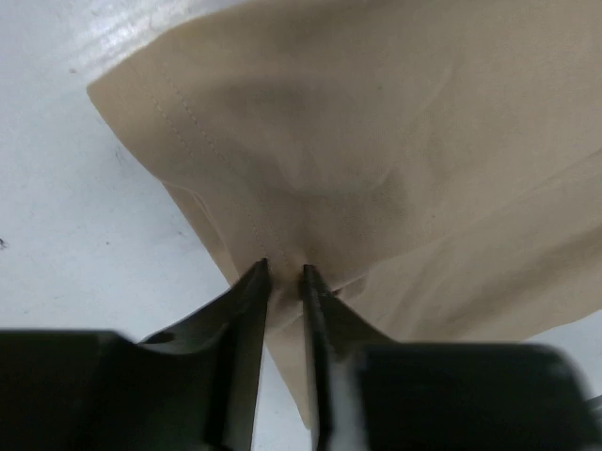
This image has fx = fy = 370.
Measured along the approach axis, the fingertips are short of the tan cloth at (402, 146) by 0.037 m.
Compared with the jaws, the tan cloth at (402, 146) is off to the right.
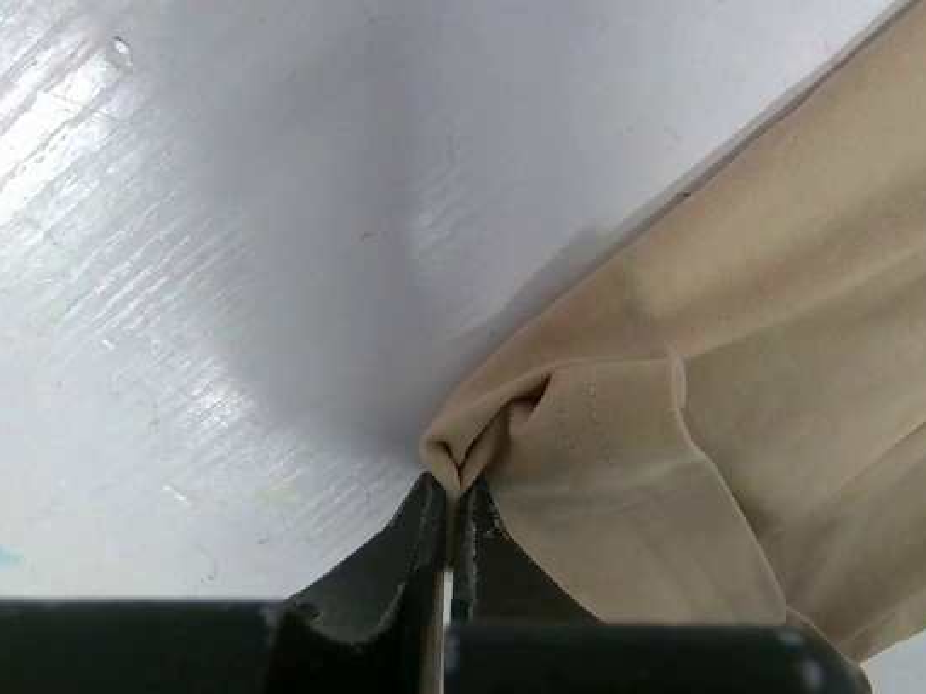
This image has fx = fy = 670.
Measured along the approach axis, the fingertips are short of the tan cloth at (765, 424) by 0.027 m.
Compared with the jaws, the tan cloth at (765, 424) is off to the right.
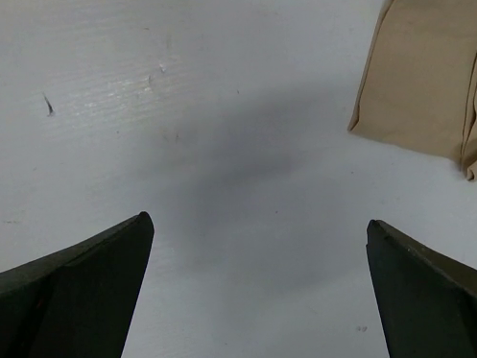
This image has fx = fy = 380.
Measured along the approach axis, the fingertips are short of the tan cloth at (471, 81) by 0.168 m.
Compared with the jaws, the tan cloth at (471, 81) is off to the right.
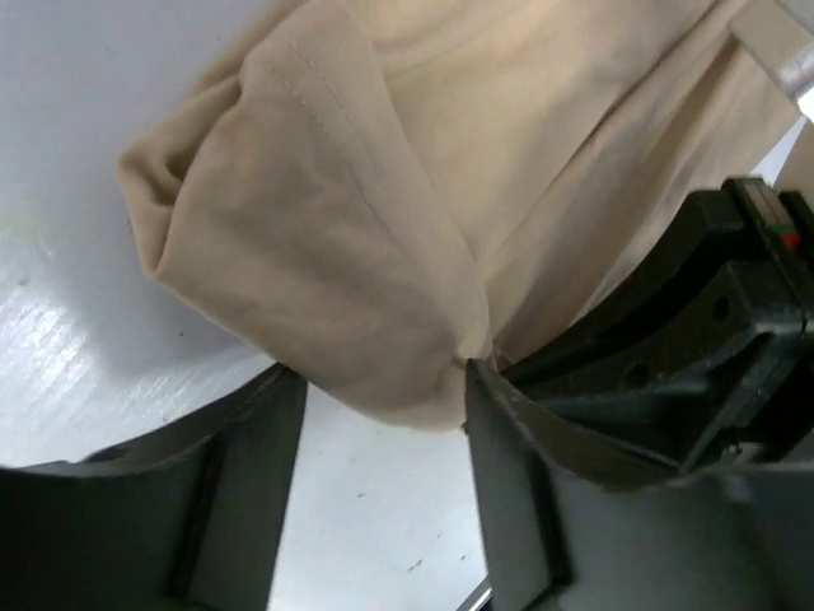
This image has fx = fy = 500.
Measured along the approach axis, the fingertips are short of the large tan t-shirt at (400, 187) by 0.041 m.
